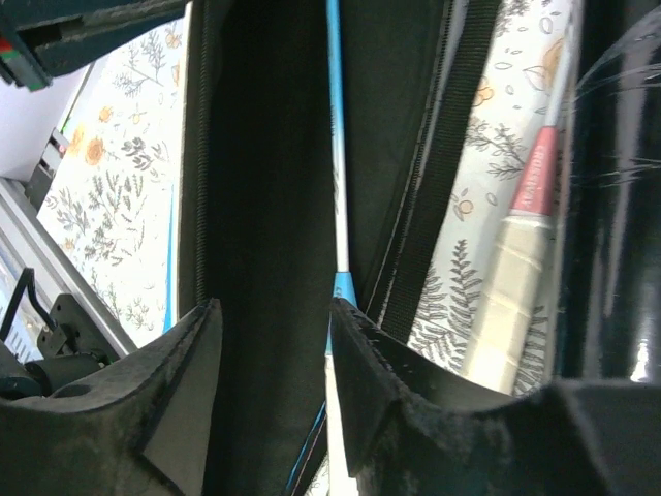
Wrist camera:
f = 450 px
For the next grasp on the dark tube @ (632, 326), shift left or shift right?
Pretty sure it's right.

